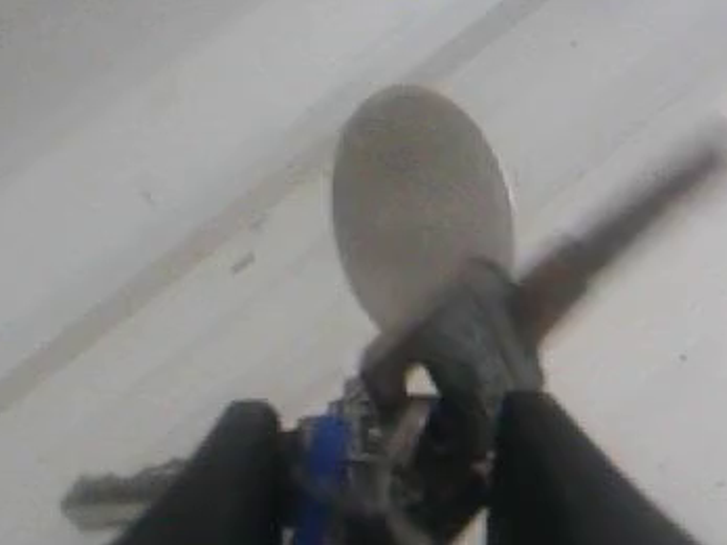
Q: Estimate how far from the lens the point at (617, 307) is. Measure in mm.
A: About 217mm.
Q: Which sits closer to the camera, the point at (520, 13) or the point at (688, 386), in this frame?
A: The point at (688, 386).
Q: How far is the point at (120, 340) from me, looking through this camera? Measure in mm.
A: About 227mm.
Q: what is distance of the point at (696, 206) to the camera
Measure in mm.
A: About 223mm.
